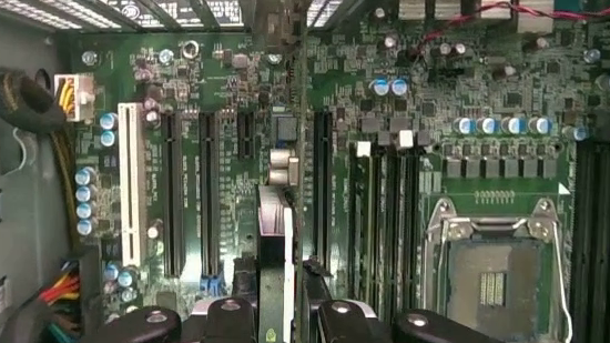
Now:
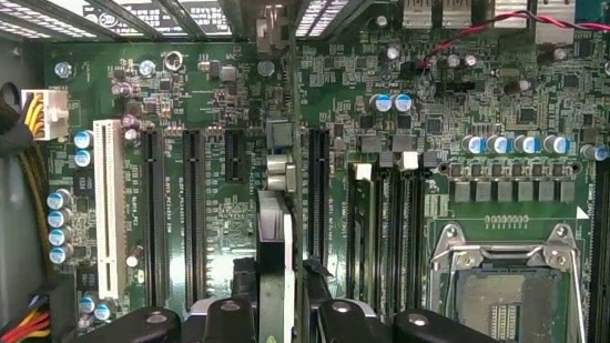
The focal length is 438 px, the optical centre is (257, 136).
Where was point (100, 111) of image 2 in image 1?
[123, 96]
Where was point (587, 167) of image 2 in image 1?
[568, 146]
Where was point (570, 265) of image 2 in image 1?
[552, 236]
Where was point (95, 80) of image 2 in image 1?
[119, 67]
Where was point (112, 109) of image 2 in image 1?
[134, 94]
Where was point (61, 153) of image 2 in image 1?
[87, 134]
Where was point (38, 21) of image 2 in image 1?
[74, 12]
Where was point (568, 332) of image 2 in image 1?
[551, 298]
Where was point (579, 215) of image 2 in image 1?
[561, 191]
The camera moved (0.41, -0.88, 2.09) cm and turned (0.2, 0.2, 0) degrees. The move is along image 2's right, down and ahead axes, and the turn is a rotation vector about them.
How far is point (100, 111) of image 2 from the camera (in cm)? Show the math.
Same point in image 1: (123, 96)
Lens distortion: small
Corrected for the turn = (123, 96) rotated by (-0.2, -0.2, 0) degrees = (121, 97)
Parallax in x = 121 - 100 = 21 px
Pixels from centre = 121 - 257 = -136 px
Depth = (focal length · move right - pixels from centre · move ahead) / parallax = (438 · 0.41 - (-136) · 2.09) / 21 = (179.58 - (-284.24)) / 21 = 463.82 / 21 = 22.1 cm
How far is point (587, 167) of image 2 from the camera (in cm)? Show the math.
Same point in image 1: (568, 146)
Lens distortion: small
Corrected for the turn = (568, 146) rotated by (-0.2, -0.2, 0) degrees = (566, 148)
Parallax in x = 566 - 587 = -21 px
Pixels from centre = 566 - 257 = 309 px
Depth = (focal length · move right - pixels from centre · move ahead) / parallax = (438 · 0.41 - 309 · 2.09) / (-21) = (179.58 - 645.81) / (-21) = -466.23 / (-21) = 22.2 cm
